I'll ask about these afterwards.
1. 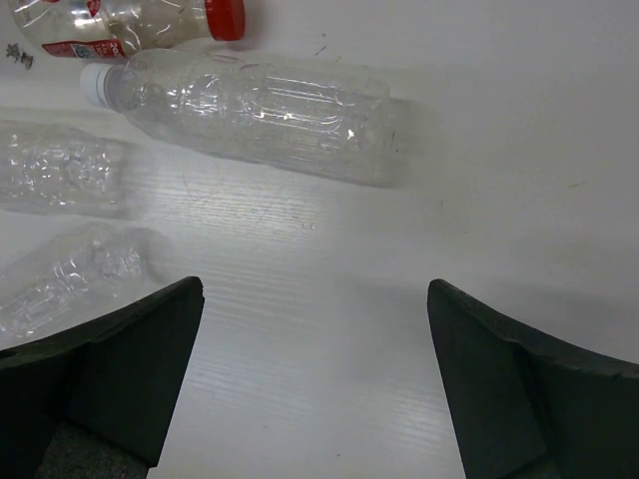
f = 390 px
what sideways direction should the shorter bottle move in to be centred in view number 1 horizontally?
right
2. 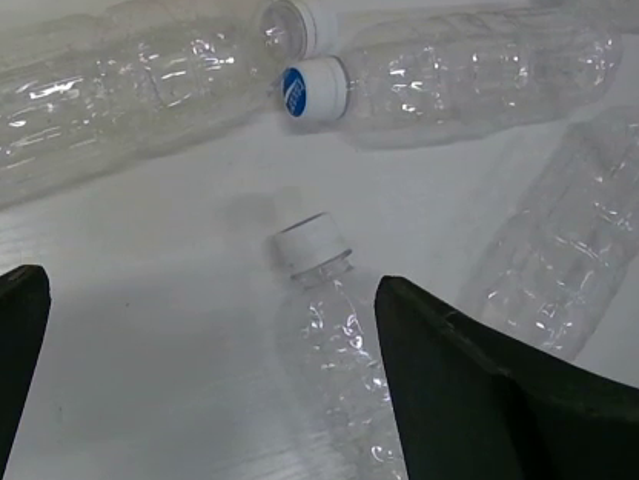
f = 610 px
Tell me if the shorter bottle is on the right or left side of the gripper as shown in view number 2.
right
